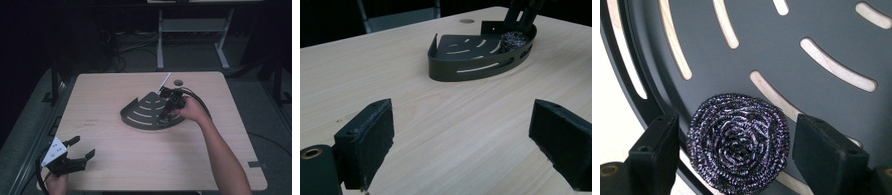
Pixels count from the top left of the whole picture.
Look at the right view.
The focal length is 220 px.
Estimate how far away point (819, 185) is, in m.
0.081
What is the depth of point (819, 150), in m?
0.081
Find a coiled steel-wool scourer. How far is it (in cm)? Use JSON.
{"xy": [739, 142], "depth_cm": 9.5}
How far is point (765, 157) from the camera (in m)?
0.095
